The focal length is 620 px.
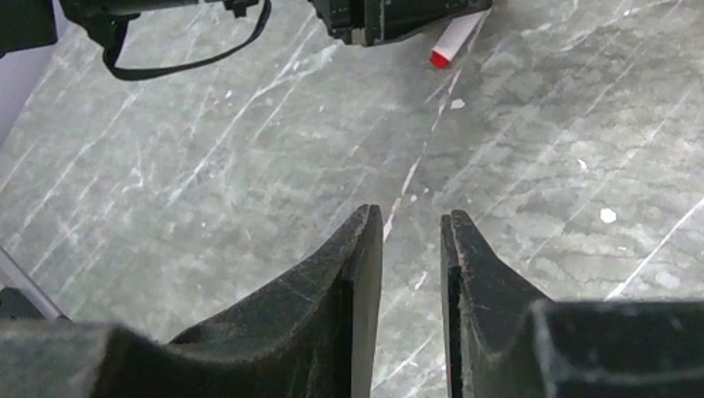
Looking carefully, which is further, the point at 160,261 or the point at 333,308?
the point at 160,261

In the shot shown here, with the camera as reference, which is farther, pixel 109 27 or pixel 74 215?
pixel 74 215

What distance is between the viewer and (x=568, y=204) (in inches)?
11.57

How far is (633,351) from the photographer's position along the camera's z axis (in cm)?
3.2

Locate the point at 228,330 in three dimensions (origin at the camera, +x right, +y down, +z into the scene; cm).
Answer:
(-1.5, 1.6, 8.1)

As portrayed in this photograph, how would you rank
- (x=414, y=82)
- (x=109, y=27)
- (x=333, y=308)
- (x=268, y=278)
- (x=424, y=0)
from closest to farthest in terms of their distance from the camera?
(x=333, y=308)
(x=109, y=27)
(x=424, y=0)
(x=414, y=82)
(x=268, y=278)

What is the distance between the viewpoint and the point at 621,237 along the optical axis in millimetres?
274

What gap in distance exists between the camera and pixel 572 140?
0.986 feet

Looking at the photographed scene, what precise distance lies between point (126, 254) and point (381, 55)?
0.255 metres

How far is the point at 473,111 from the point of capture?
343 millimetres

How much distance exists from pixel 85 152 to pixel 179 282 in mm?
203

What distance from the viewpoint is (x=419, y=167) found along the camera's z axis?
0.355 meters

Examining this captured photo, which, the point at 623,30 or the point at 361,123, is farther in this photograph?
the point at 361,123

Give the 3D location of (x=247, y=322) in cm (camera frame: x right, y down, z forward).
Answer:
(-1.3, 1.6, 8.4)

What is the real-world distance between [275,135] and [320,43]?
2.88 inches

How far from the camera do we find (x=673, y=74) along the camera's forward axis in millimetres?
278

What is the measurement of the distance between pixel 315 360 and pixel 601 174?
25.2 centimetres

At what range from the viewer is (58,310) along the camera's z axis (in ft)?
1.749

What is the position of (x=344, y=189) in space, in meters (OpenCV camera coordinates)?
(-0.003, -0.007, 0.386)

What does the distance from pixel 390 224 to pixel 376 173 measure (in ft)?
0.117

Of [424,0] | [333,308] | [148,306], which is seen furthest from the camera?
[148,306]

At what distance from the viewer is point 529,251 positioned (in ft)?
0.984

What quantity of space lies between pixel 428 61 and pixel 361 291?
28.8 centimetres
